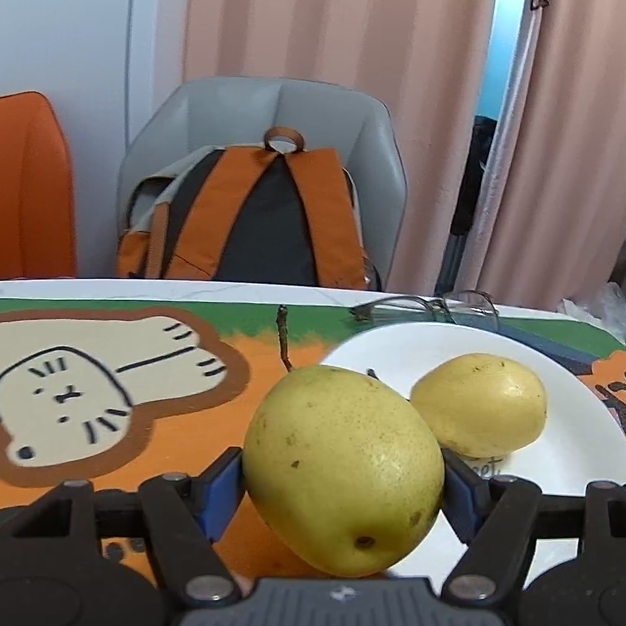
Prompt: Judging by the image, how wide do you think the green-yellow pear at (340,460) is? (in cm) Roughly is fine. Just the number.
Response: 6

